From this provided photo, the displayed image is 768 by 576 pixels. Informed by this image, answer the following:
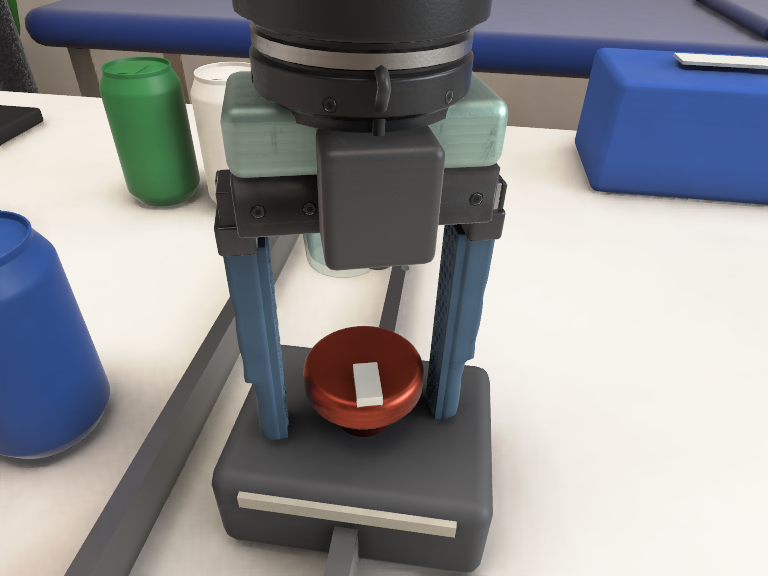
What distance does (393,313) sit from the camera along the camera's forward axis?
0.35 metres

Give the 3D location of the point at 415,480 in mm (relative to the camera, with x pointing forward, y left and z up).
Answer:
(229, -13, -80)

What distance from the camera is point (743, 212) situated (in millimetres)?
526

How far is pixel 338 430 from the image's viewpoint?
248 millimetres

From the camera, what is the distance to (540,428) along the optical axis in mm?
314

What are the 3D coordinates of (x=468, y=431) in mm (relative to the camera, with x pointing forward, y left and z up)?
(249, -38, -65)

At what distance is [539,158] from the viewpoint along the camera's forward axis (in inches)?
24.34

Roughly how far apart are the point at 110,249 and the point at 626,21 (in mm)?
1251

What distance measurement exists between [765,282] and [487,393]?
0.996ft

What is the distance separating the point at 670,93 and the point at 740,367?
0.26 meters

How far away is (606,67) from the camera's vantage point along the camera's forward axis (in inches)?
21.20

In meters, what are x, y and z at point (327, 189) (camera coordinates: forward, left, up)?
(0.139, 0.014, 0.025)

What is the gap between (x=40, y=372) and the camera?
25.8cm

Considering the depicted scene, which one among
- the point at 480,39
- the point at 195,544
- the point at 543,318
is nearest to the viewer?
the point at 195,544

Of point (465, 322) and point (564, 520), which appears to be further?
point (564, 520)

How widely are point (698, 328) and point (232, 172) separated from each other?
0.36m

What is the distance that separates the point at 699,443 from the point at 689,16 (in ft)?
4.46

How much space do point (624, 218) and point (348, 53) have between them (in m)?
0.45

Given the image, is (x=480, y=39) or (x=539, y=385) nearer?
(x=539, y=385)

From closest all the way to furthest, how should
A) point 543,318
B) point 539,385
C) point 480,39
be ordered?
point 539,385
point 543,318
point 480,39

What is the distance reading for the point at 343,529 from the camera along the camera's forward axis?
0.761ft

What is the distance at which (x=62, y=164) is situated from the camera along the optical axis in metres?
0.58

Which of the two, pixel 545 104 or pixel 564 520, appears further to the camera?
pixel 545 104
